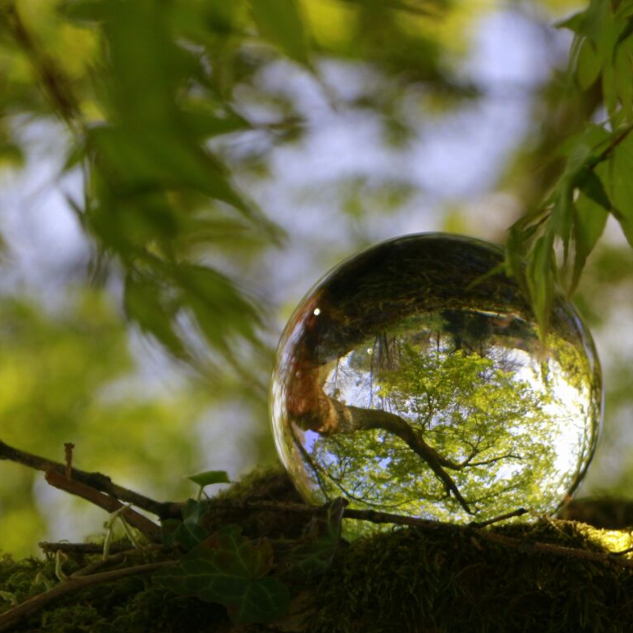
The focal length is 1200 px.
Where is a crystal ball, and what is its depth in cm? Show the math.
Position in the image: (433, 385)
Edge pixels: (276, 356), (599, 419)
Apparent size = √((599 − 276)² + (419 − 356)²) = 329 px
Real size ≈ 8.2 cm
Distance from the camera = focal length × real size ÷ apparent size = 1200 × 8.2 ÷ 329 = 29.9 cm
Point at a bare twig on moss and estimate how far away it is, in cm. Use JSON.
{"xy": [560, 554], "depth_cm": 27.5}
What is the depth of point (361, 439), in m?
0.301
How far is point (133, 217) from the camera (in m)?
0.236
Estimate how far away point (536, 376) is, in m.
0.301
